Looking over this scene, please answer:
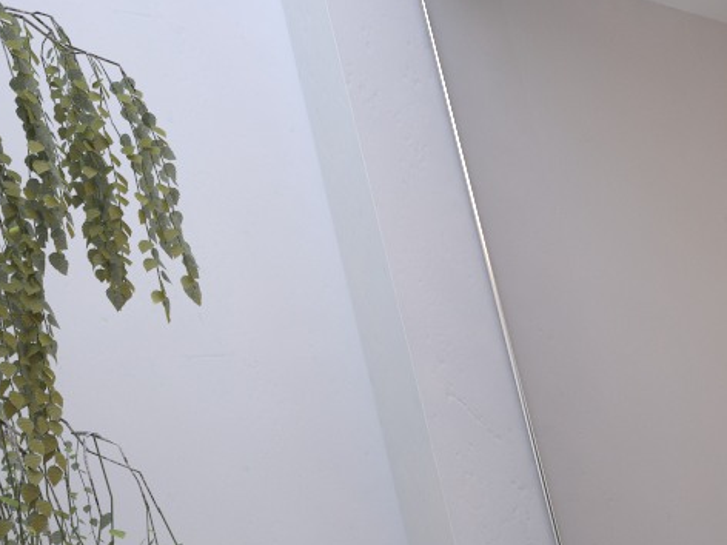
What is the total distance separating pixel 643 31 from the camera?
3.11 m

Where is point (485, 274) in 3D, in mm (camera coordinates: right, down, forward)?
(298, -2, 3576)

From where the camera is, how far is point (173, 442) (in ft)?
10.4

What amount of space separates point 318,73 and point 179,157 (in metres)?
0.44

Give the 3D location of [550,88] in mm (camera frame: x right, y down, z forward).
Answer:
(436, -465, 3390)

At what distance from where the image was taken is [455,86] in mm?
3730

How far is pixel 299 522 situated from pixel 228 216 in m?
0.78

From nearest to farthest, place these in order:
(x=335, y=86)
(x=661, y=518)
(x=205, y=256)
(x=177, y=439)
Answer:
1. (x=661, y=518)
2. (x=177, y=439)
3. (x=205, y=256)
4. (x=335, y=86)

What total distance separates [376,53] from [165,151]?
1.68 meters

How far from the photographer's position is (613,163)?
10.4ft

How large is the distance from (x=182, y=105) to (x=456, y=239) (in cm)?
70

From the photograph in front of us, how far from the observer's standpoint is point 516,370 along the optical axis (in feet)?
11.4

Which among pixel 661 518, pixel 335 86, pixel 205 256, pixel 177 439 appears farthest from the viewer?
pixel 335 86

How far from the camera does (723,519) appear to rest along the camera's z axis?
2814 mm

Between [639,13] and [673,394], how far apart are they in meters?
0.89

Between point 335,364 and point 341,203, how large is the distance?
1.40 ft

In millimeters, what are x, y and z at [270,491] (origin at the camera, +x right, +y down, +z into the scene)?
(-208, 505, 3225)

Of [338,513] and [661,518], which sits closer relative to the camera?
[661,518]

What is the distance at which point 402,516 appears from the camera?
335cm

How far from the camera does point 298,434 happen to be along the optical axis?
3.33 meters

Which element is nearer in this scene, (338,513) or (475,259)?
(338,513)

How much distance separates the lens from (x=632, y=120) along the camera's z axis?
3130mm

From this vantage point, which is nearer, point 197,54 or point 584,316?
point 584,316
